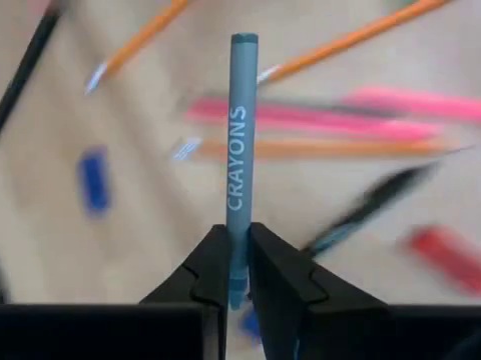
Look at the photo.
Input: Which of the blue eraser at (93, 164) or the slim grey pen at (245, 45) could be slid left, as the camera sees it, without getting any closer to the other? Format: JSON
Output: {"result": "the blue eraser"}
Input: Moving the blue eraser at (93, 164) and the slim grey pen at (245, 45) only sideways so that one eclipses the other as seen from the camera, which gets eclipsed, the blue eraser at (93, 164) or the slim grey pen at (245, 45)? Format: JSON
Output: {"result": "the blue eraser"}
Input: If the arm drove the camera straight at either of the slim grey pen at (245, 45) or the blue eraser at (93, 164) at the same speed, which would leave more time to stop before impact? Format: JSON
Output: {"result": "the blue eraser"}
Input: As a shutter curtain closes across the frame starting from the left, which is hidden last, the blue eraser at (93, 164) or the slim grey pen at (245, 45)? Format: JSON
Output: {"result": "the slim grey pen"}
